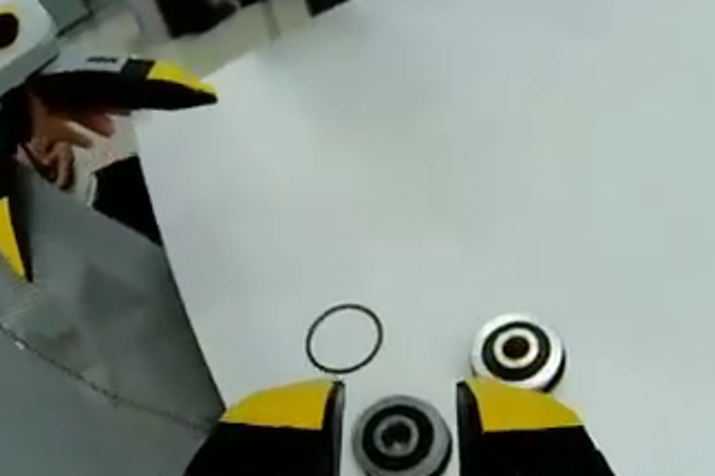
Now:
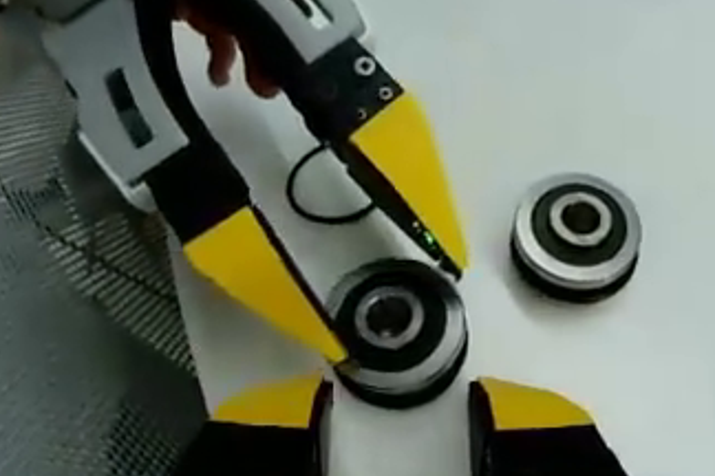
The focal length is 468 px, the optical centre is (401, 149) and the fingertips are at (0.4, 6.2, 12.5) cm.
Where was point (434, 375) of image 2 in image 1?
[430, 469]
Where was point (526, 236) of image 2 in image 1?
[479, 366]
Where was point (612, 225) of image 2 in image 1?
[539, 349]
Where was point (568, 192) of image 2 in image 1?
[507, 330]
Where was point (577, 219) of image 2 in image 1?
[513, 349]
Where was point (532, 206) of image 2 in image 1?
[482, 343]
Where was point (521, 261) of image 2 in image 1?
[479, 375]
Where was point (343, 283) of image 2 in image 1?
[362, 417]
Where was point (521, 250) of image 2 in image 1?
[477, 372]
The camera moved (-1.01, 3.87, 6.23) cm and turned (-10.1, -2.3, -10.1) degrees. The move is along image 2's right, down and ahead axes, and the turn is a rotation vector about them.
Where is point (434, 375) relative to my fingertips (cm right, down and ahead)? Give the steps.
Same point in image 1: (430, 469)
Lens distortion: too large to triangulate
Depth by eye ≈ 11.3 cm
Right of the camera ≈ 0.9 cm
Down from the camera ≈ 5.9 cm
Offset = (right, down, depth) - fingertips = (0.9, 5.9, 11.3) - (0.4, 6.2, 12.5) = (0.5, -0.3, -1.2) cm
Between the fingers? yes
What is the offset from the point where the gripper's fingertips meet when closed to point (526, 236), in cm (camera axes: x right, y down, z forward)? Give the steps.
Same point in image 1: (479, 366)
Lens distortion: large, but it has little effect on this depth
Without the rotation = (479, 366) rotated by (10.1, 2.3, 10.1) degrees = (463, 285)
Shift in x = 463 - 526 = -63 px
Pixels from centre = 463 - 401 = 62 px
Depth = (focal length × move right - pixels from centre × move ahead) / shift = (468 × (-1.01) - 62 × 6.23) / (-63) = (-472.68 - 386.26) / (-63) = -858.94 / (-63) = 13.6 cm
Right of the camera ≈ 3.8 cm
Down from the camera ≈ 2.6 cm
Offset = (right, down, depth) - fingertips = (3.8, 2.6, 13.6) - (0.4, 6.2, 12.5) = (3.4, -3.6, 1.1) cm
Between the fingers? no
